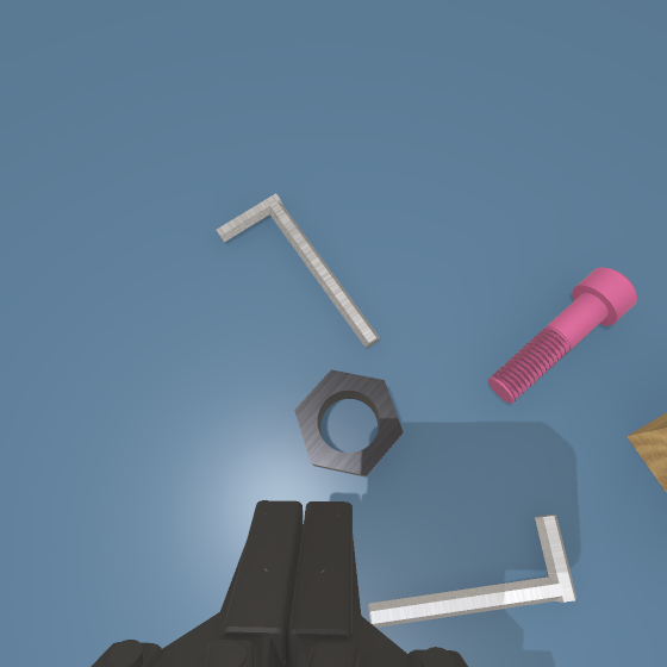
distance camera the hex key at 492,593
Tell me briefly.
6.8 inches.
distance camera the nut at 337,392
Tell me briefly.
7.2 inches.
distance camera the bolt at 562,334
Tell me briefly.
7.4 inches.
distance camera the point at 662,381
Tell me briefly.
7.7 inches.
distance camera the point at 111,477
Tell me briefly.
7.7 inches.
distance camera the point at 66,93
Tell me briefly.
9.6 inches.
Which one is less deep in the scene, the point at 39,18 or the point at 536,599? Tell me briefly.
Closer: the point at 536,599
